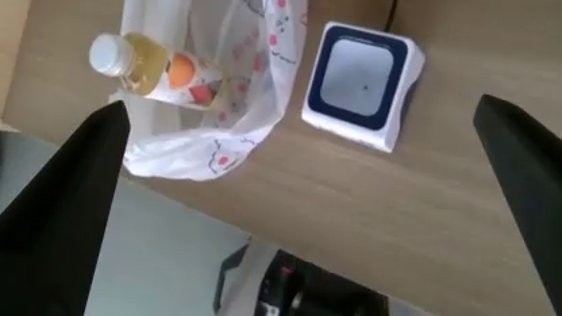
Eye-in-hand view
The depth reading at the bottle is 470 millimeters.
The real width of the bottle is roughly 55 millimeters.
